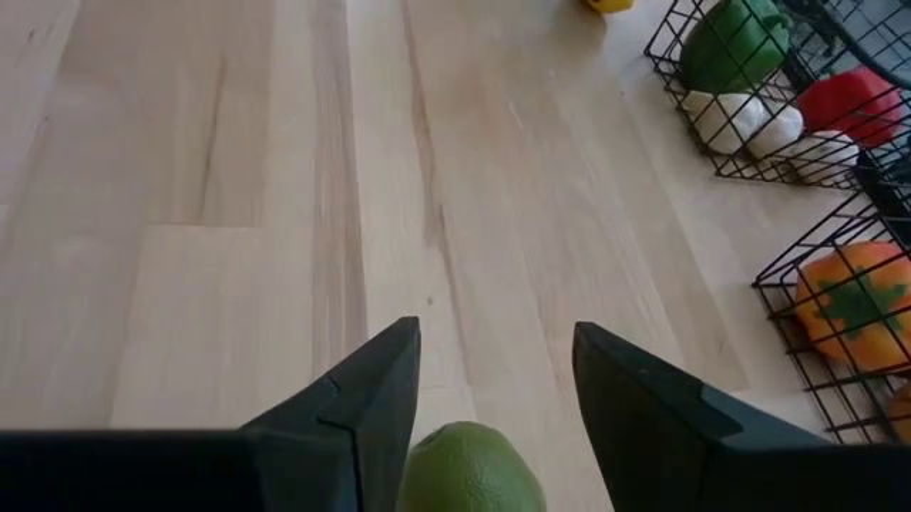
Question: Subtracting the camera distance of the green fruit @ (470, 475) from that of the whitish garlic bulb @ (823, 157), is the result negative or positive?
Answer: positive

Question: If a sheet slid horizontally across the camera's lens and covered the green fruit @ (470, 475) before the whitish garlic bulb, which side did it come in from, right or left?
Answer: left

Question: If I crop the image to keep only what lies left of the gripper, will the whitish garlic bulb still be in the crop?
Answer: no

Question: In standard image coordinates, where y grows downward, which of the green fruit @ (470, 475) or the whitish garlic bulb has the smaller y value?
Answer: the whitish garlic bulb

Question: With scissors working up from the picture's bottom, which of the whitish garlic bulb or the green fruit @ (470, 475) do they reach first?
Answer: the green fruit

